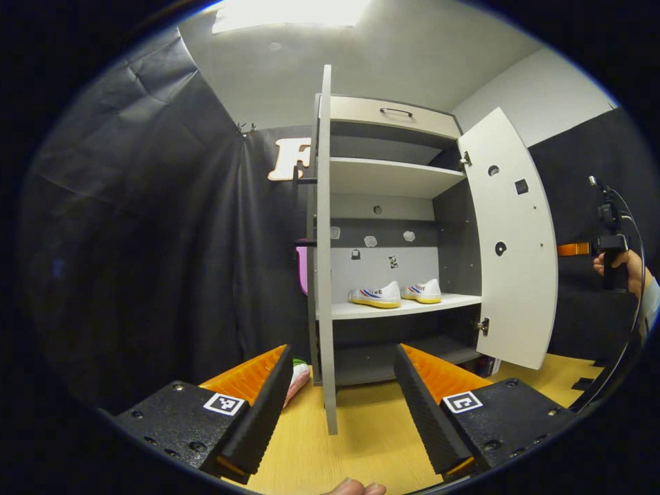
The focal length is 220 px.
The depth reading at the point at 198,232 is 77.8 cm.
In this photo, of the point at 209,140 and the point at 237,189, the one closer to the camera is the point at 209,140.
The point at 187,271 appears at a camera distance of 68.9 cm.
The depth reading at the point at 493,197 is 48.7 cm.
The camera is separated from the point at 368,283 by 83.1 cm.
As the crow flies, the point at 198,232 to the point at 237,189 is 39.1 cm.
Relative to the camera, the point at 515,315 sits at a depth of 38.8 cm.
